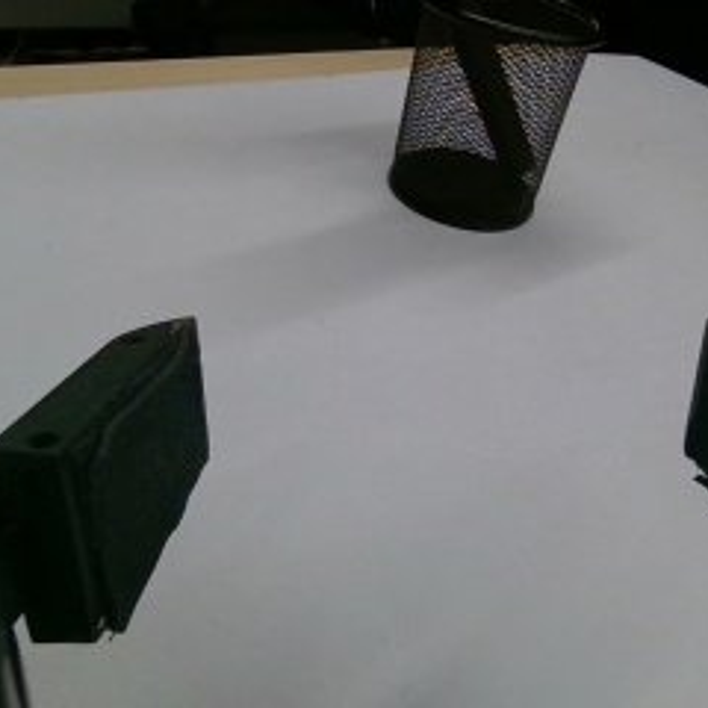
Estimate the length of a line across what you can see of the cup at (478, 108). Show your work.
Real size ~ 7.4 cm
Edge pixels: (408, 94), (559, 124)
Size in pixels = sqrt((559 - 408)**2 + (124 - 94)**2) = 154 px
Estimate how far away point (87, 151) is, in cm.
31.6
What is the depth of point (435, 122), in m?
0.30
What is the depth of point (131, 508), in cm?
7.8
